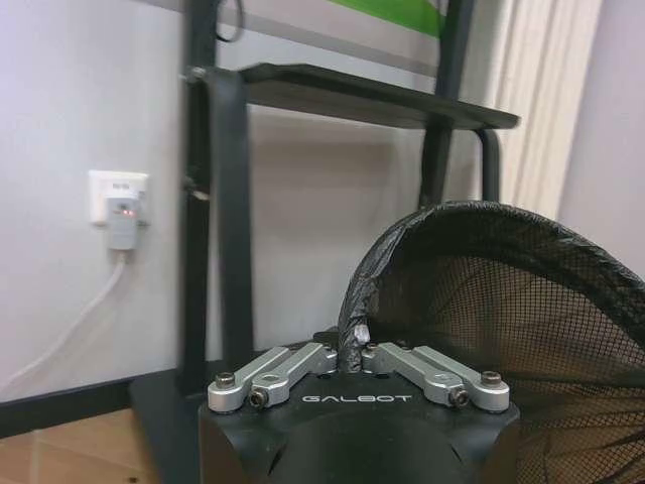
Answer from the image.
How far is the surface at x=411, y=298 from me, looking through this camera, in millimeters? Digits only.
274
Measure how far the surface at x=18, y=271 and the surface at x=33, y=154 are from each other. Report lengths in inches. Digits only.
7.1
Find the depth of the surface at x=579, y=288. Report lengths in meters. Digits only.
0.263
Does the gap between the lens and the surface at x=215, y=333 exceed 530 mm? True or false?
True
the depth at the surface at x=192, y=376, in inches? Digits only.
25.3
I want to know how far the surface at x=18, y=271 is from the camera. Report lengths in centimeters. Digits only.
59.8
